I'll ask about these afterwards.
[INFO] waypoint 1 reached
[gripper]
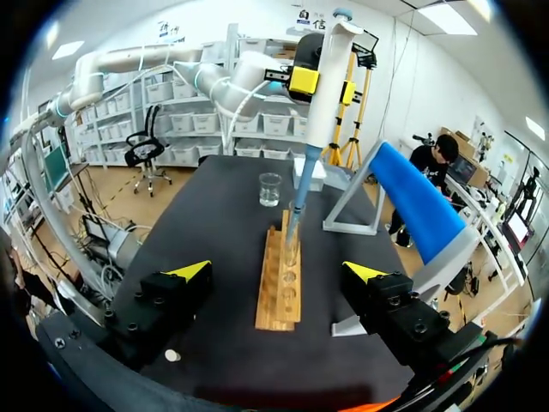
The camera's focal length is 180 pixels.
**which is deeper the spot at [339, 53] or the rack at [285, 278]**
rack at [285, 278]

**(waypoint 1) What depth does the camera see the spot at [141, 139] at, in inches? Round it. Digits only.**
72

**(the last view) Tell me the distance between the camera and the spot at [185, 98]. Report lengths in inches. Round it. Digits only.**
63

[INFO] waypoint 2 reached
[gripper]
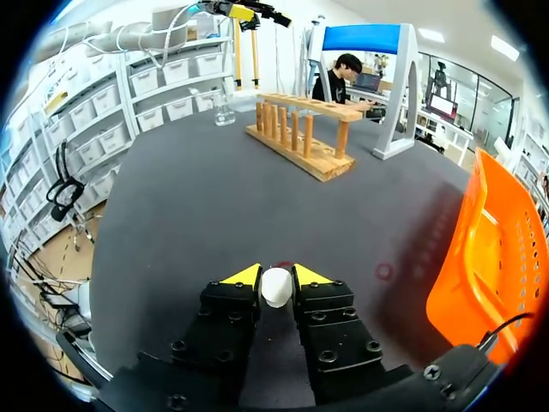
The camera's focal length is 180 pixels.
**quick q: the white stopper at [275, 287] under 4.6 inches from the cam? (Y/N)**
Y

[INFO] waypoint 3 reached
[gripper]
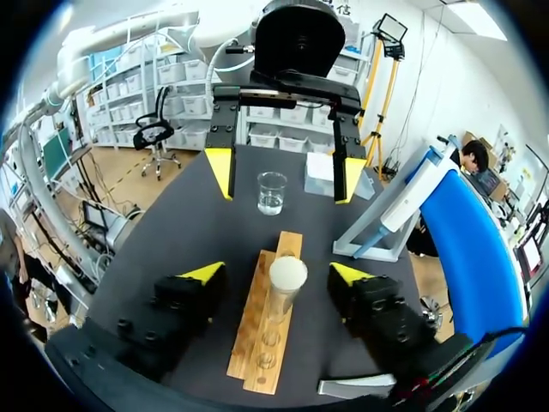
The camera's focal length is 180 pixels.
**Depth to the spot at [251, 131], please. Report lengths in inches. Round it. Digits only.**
77

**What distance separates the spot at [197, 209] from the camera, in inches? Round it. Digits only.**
16

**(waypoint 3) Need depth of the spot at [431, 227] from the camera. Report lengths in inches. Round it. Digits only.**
6

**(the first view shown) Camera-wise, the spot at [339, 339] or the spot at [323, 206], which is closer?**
spot at [339, 339]

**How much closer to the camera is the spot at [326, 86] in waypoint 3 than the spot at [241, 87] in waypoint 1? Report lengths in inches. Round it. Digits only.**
8

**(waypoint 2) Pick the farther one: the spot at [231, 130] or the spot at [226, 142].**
spot at [231, 130]

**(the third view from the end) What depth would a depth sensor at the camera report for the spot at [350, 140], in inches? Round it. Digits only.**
74

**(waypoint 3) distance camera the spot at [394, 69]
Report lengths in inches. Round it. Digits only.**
45

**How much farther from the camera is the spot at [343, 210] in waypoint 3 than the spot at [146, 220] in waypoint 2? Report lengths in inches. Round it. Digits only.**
11

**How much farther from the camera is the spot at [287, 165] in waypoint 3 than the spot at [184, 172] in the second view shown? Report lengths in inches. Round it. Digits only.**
14

